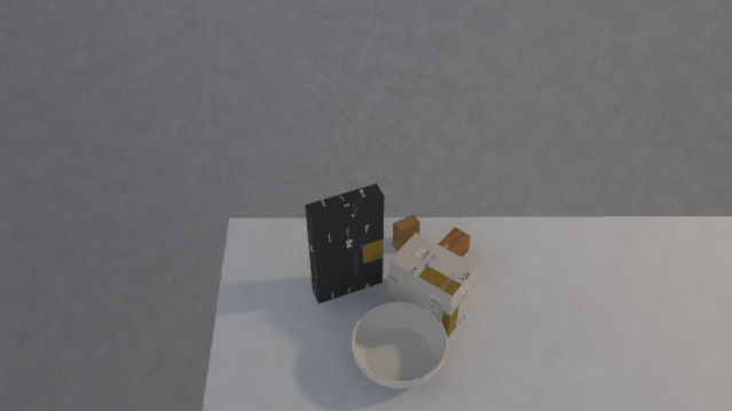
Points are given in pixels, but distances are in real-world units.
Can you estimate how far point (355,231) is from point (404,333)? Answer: About 16.7 cm.
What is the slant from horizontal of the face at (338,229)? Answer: About 90 deg.
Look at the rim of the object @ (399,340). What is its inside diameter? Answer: About 12.8 cm.
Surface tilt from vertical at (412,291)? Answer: About 0 deg.
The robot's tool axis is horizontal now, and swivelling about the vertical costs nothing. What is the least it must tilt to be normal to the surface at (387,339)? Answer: About 90 deg.
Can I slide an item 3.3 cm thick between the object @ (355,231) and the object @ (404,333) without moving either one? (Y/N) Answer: Y.
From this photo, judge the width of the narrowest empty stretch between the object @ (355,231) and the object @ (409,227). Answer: About 4.9 cm.
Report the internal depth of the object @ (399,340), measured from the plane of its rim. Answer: About 3.8 cm.
